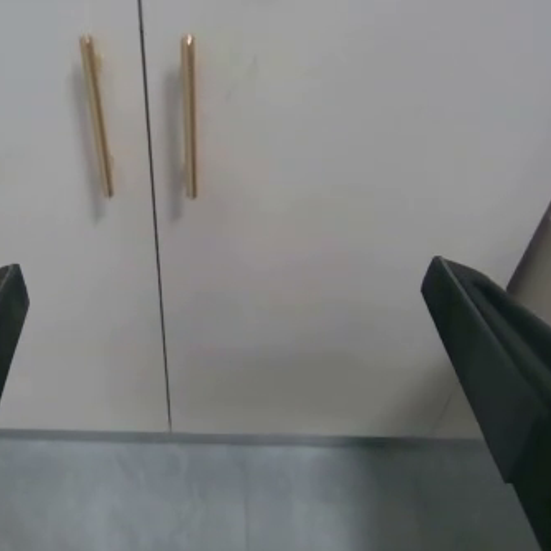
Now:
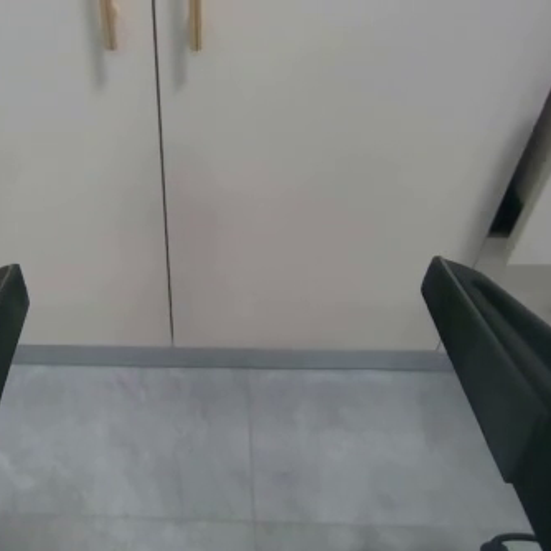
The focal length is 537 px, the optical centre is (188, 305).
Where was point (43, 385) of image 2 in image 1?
[42, 462]
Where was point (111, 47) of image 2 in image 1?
[109, 194]
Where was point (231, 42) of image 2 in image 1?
[227, 186]
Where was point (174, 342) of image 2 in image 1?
[171, 427]
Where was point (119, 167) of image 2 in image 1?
[117, 287]
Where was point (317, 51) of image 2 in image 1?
[312, 195]
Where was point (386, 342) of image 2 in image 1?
[381, 431]
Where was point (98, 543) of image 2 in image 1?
out of view
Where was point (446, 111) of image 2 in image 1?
[438, 243]
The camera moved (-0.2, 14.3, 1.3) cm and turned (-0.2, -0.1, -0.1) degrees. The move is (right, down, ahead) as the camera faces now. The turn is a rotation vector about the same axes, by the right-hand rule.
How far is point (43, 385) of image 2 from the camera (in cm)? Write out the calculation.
Same point in image 1: (42, 462)
Lens distortion: small
Corrected for the turn = (42, 462) rotated by (0.2, 0.1, 0.1) degrees = (43, 460)
Shift in y = 460 - 385 = 75 px
Pixels from centre = 460 - 305 = 155 px
Depth = (focal length * move down - pixels from centre * move ahead) / shift = (537 * 14.3 - 155 * 1.3) / 75 = (7679.1 - 201.5) / 75 = 7477.6 / 75 = 99.7 cm
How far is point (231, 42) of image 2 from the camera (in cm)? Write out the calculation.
Same point in image 1: (227, 186)
Lens distortion: small
Corrected for the turn = (227, 186) rotated by (0.2, 0.1, 0.1) degrees = (228, 184)
Shift in y = 184 - 42 = 142 px
Pixels from centre = 184 - 305 = -121 px
Depth = (focal length * move down - pixels from centre * move ahead) / shift = (537 * 14.3 - (-121) * 1.3) / 142 = (7679.1 - (-157.3)) / 142 = 7836.4 / 142 = 55.2 cm
